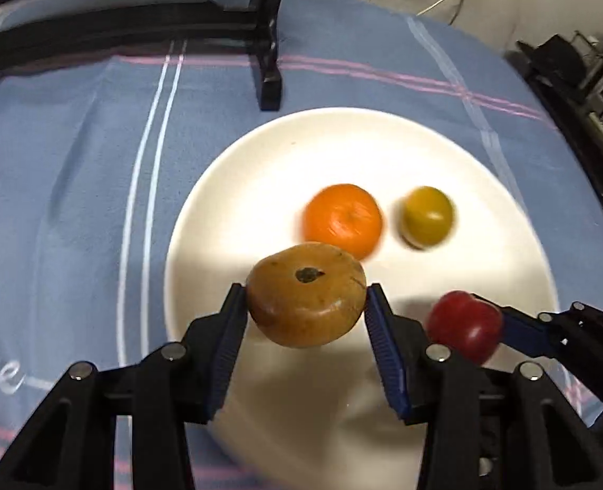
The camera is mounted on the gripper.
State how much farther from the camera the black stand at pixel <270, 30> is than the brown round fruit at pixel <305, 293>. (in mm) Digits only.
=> 107
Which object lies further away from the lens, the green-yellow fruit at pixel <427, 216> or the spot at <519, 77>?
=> spot at <519, 77>
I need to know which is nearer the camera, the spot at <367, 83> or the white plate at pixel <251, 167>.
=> white plate at pixel <251, 167>
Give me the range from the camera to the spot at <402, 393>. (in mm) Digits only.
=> 72
